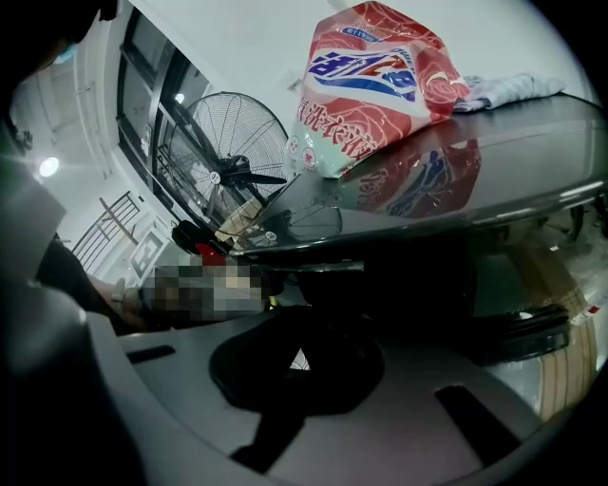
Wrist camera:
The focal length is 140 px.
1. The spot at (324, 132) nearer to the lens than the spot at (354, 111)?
No
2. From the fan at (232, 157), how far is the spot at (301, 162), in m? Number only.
0.683
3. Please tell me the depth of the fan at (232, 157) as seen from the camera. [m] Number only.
0.638
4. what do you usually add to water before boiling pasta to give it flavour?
salt
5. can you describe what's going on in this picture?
it's a wide, distorted view of an indoor room with pale walls and dark-framed windows. a red patterned bag with blue and white lettering sits on a shiny dark table, with a light-coloured cloth behind it. a big round fan stands in the background, and part of the gripper shows along the bottom.
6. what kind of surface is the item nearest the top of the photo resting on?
it's on a dark, glossy tabletop that shows reflections.
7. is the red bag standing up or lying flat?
standing up
